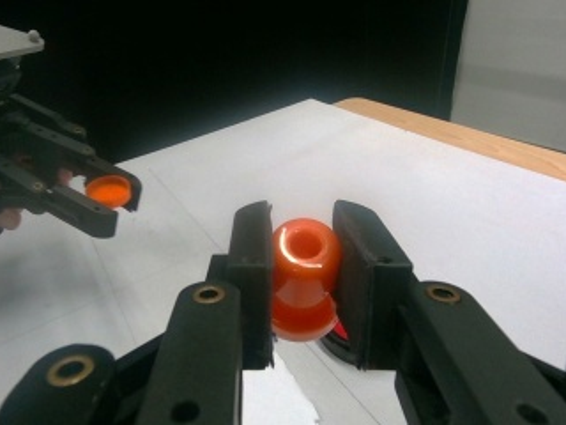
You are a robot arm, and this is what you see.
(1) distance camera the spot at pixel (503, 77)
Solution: 60 inches.
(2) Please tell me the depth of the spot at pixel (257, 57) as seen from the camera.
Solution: 34 inches.
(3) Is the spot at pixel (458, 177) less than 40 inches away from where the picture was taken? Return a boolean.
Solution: True
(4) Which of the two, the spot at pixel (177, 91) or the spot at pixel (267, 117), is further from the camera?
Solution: The spot at pixel (177, 91).
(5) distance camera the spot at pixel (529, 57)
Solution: 56 inches.
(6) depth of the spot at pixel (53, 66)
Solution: 23 inches.
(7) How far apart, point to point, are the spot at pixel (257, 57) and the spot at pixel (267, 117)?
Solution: 13 inches.
